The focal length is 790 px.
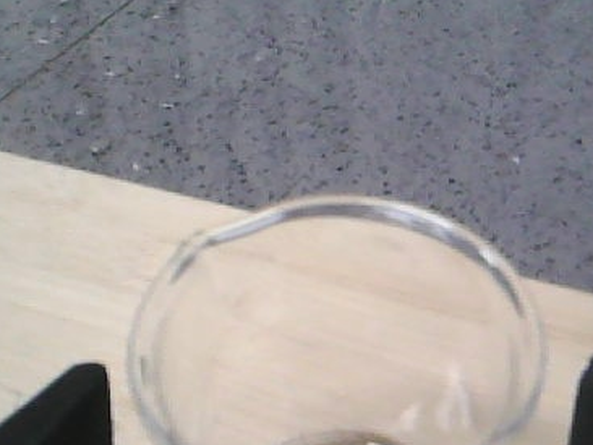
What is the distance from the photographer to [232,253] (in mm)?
89

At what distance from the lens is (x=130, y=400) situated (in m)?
0.162

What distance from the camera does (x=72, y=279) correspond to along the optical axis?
0.189m

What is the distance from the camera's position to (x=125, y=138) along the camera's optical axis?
0.856ft

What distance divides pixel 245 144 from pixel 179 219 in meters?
0.060

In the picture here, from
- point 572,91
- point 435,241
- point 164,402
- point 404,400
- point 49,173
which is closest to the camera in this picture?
point 164,402

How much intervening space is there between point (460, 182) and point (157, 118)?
4.07 inches

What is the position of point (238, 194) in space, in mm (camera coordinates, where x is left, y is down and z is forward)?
(17, -8, 237)

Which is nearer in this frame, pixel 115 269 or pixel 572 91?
pixel 115 269

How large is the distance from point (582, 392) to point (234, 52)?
0.721ft

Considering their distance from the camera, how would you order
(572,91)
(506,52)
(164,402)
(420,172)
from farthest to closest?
(506,52) > (572,91) > (420,172) > (164,402)

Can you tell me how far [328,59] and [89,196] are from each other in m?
0.121

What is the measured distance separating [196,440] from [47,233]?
0.247ft

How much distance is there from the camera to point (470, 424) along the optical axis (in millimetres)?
152

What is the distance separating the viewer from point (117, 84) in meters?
0.285

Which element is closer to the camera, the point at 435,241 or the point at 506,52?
the point at 435,241

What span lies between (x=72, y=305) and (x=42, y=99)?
120mm

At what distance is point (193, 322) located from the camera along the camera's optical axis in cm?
8.9

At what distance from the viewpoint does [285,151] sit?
25.3cm

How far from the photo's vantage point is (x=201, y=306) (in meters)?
0.089

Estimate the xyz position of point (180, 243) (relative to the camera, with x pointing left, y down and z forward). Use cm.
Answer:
(2.8, 0.5, 19.6)

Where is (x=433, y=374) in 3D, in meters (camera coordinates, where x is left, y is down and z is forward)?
(-0.028, 0.031, 0.162)

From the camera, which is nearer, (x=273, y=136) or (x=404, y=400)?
(x=404, y=400)
